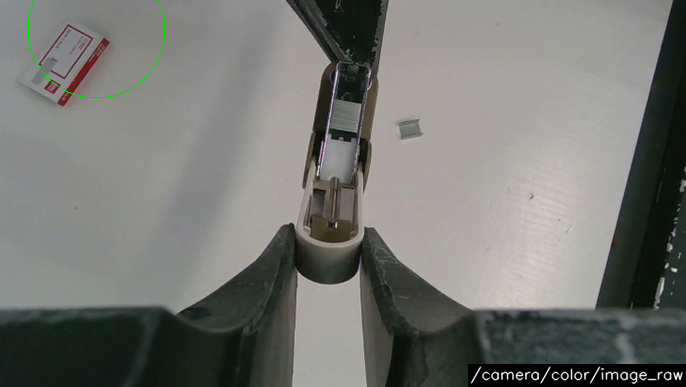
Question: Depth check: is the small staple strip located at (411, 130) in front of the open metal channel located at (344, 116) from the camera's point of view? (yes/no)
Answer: no

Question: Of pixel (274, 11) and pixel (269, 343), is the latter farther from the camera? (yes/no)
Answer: no

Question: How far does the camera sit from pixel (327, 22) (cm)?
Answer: ~18.2 centimetres

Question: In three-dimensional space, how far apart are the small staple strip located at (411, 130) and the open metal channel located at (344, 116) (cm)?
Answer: ~17.3 centimetres

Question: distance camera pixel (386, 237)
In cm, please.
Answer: ~31.9 centimetres

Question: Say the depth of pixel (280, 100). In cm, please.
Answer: ~33.9 centimetres

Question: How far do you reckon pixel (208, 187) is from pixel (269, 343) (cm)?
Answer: ~26.8 centimetres

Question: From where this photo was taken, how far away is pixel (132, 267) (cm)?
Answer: ~31.2 centimetres

